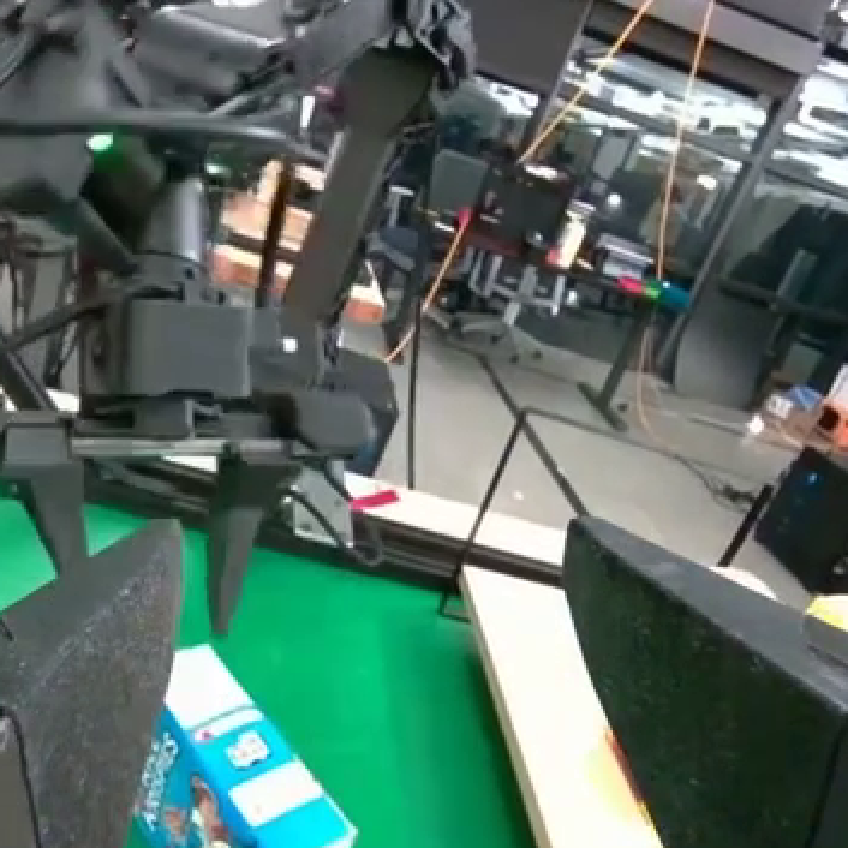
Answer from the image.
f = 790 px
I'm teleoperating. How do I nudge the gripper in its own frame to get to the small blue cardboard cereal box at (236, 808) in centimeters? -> Left: 4.4 cm, down: 19.6 cm, forward: 14.1 cm
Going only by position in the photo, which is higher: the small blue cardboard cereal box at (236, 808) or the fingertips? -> The fingertips
